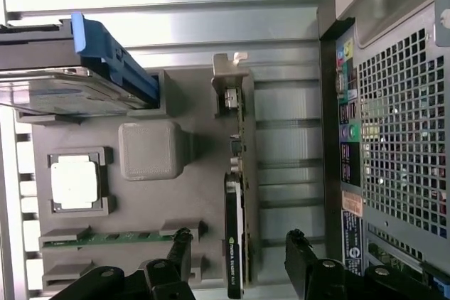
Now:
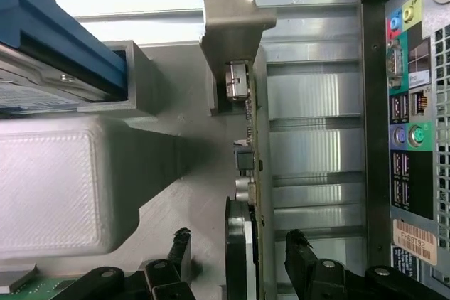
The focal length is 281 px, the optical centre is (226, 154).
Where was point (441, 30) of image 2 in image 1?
[361, 64]
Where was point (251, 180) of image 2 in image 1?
[240, 157]
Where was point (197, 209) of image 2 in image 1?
[204, 185]
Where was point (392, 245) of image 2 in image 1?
[342, 210]
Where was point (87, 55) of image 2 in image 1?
[142, 82]
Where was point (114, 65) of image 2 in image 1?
[153, 86]
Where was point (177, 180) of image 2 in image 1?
[189, 164]
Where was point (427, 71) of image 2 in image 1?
[356, 89]
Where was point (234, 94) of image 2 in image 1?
[229, 105]
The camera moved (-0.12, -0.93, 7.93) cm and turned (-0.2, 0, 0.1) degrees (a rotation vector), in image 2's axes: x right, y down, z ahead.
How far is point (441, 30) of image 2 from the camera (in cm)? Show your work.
Same point in image 1: (361, 64)
Lens distortion: small
Corrected for the turn = (361, 64) rotated by (0.2, 0, -0.1) degrees = (361, 63)
Disparity in x = 361 - 441 = -80 px
Pixels from centre = 361 - 226 = 135 px
Depth = (focal length * move right - pixels from centre * move ahead) / disparity = (281 * (-0.12) - 135 * 7.93) / (-80) = (-33.72 - 1070.55) / (-80) = -1104.27 / (-80) = 13.8 cm
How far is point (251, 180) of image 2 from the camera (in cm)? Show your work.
Same point in image 1: (240, 157)
Lens distortion: small
Corrected for the turn = (240, 157) rotated by (0.2, 0, -0.1) degrees = (240, 156)
Disparity in y = 156 - 180 = -24 px
Pixels from centre = 156 - 154 = 2 px
Depth = (focal length * move down - pixels from centre * move ahead) / disparity = (281 * (-0.93) - 2 * 7.93) / (-24) = (-261.33 - 15.86) / (-24) = -277.19 / (-24) = 11.5 cm
